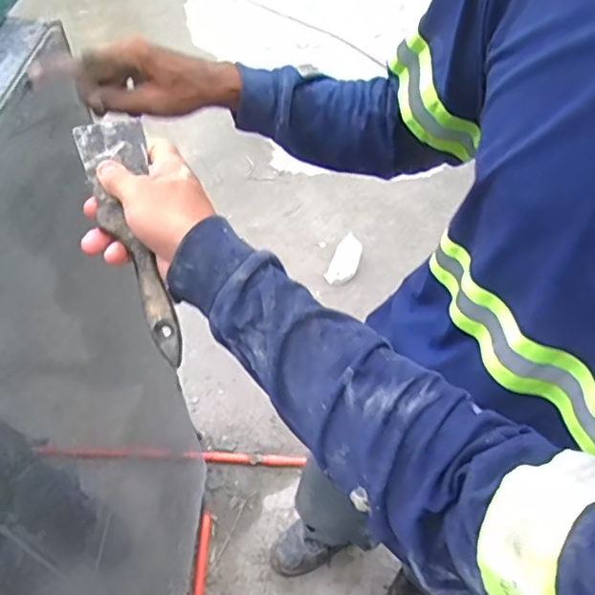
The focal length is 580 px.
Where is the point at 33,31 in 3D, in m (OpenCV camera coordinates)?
(-0.247, -0.249, 0.541)

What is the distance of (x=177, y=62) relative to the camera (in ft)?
1.717

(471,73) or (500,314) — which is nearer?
(500,314)

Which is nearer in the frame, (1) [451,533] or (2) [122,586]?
(1) [451,533]

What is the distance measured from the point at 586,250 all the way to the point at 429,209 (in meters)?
1.674

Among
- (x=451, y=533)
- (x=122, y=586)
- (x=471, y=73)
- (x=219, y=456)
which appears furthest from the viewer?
(x=219, y=456)

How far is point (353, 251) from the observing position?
1881 millimetres

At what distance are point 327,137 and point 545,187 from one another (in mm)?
280

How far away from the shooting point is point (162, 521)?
4.536ft

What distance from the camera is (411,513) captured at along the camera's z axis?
0.333m

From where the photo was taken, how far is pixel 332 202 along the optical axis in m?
2.040

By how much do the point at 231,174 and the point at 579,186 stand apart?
1830 mm

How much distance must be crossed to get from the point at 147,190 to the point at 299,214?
1.683 m

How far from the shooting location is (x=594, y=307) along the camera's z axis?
379mm

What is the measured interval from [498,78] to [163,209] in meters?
0.252

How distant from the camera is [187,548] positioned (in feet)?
4.286

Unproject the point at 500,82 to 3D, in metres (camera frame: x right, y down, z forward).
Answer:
(0.140, -0.148, 0.399)

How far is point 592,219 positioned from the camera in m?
0.363

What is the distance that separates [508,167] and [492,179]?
1.7 cm

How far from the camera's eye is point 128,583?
1.299 meters

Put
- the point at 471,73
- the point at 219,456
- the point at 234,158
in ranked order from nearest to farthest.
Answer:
the point at 471,73, the point at 219,456, the point at 234,158

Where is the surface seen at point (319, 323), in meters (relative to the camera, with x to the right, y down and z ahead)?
(0.015, 0.017, 0.376)

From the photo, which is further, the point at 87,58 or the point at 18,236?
the point at 18,236
